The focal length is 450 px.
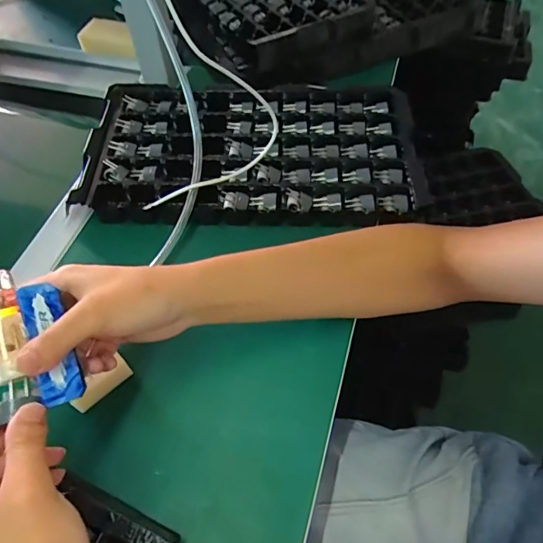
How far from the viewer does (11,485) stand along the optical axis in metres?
0.24

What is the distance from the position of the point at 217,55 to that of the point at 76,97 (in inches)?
8.76

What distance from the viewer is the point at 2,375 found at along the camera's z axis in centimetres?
27.7

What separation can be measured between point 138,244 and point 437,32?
0.52 m

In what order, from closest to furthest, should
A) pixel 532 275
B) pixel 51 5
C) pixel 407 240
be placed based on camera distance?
1. pixel 532 275
2. pixel 407 240
3. pixel 51 5

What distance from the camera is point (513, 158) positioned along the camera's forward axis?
1579 millimetres

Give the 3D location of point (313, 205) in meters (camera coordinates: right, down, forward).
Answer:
(0.043, -0.067, 0.462)

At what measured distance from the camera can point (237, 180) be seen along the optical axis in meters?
0.47

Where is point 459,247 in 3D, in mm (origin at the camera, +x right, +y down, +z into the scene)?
(152, -20, 366)

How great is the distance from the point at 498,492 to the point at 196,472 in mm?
284

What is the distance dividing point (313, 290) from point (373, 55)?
0.43 meters

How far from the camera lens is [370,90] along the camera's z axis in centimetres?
54.7

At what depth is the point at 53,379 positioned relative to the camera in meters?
0.29

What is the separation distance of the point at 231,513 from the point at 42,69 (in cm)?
69.0

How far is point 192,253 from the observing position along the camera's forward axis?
496 millimetres

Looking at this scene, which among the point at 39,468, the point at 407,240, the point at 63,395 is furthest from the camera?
the point at 407,240

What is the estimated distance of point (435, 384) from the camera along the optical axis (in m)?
0.77

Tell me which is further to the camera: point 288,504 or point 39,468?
point 288,504

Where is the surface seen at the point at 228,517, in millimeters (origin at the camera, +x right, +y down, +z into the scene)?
(-31, 181, 333)

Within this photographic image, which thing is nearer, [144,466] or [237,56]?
[144,466]

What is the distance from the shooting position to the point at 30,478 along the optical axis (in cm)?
24.2

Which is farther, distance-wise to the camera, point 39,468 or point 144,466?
point 144,466

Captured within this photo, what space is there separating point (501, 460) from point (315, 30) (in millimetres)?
541
